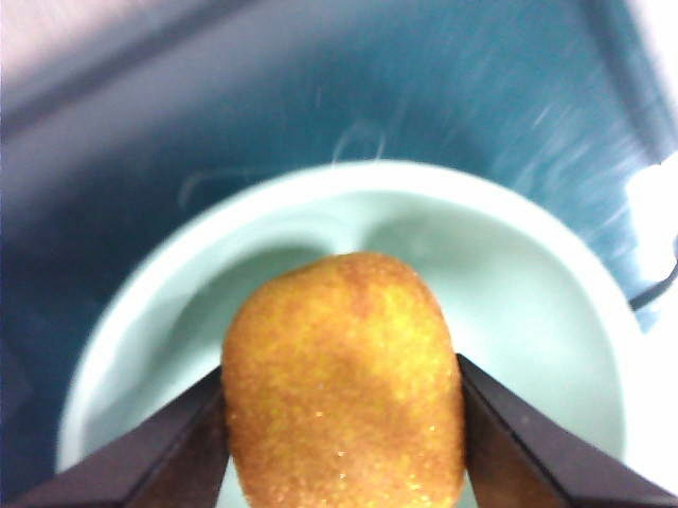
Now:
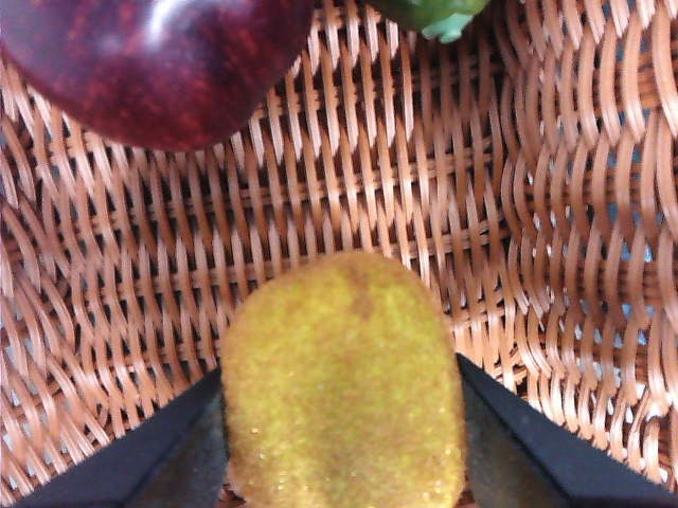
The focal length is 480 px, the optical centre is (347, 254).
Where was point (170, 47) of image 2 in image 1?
out of view
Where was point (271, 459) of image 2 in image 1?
moved
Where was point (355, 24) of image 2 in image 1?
out of view
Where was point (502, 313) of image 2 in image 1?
out of view
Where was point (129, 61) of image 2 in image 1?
out of view
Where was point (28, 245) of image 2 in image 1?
out of view
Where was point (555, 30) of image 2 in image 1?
out of view
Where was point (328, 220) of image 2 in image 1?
out of view
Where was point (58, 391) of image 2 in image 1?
out of view
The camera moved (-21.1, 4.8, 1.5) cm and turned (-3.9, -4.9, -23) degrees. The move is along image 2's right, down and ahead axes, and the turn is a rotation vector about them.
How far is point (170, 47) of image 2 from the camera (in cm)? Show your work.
Match in image 1: out of view, so can't triangulate
Estimated depth ≈ 7.9 cm
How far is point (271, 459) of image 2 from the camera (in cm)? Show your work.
Match in image 1: it moved, so can't triangulate
Estimated depth ≈ 9.1 cm
